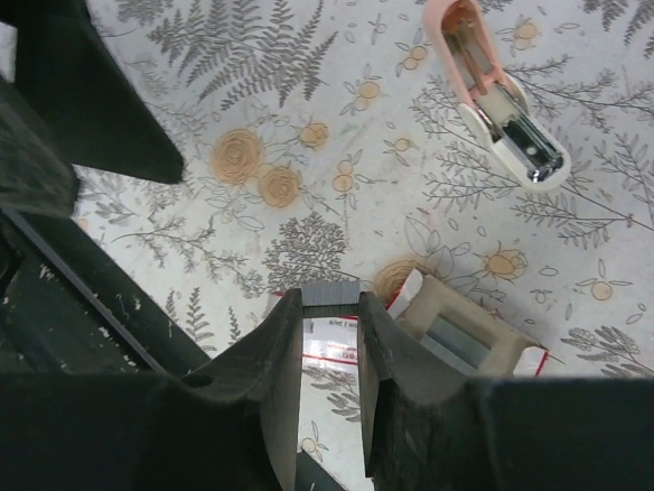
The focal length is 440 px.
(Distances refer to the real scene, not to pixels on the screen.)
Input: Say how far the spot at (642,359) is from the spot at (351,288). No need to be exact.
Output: Approximately 158 millimetres.
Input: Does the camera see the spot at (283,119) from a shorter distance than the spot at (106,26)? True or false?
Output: True.
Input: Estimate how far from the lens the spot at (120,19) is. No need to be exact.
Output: Looks like 357 millimetres.
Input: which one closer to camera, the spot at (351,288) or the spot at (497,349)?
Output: The spot at (351,288) is in front.
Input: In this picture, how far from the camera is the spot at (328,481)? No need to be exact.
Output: The camera is 249 millimetres from the spot at (328,481).
